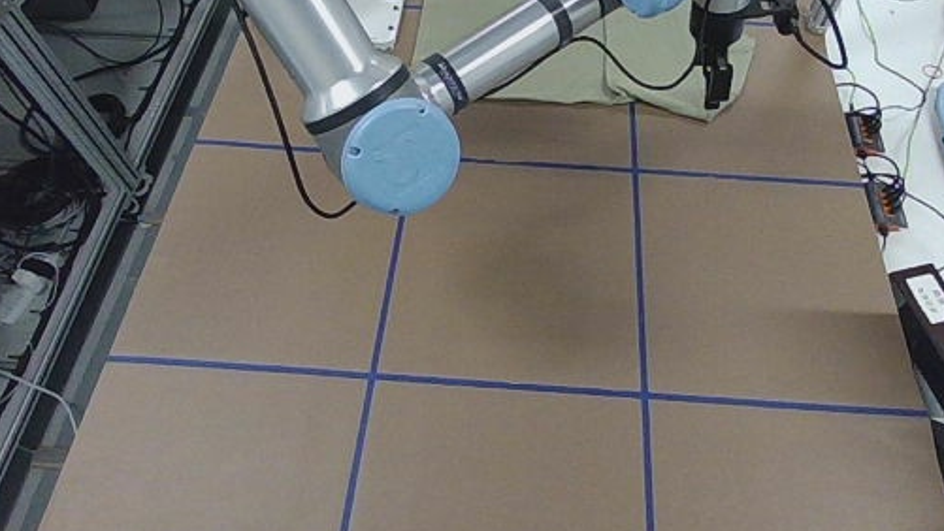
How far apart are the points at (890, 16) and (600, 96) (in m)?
0.815
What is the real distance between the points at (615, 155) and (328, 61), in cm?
72.2
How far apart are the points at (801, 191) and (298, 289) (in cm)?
86.8
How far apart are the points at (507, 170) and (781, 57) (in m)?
0.617
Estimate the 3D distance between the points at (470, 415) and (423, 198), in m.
0.445
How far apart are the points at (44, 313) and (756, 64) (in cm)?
189.0
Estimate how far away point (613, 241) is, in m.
1.158
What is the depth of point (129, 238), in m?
2.145
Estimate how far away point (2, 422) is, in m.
1.697
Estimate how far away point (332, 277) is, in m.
1.118
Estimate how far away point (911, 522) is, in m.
0.912
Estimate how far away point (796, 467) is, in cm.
95.2
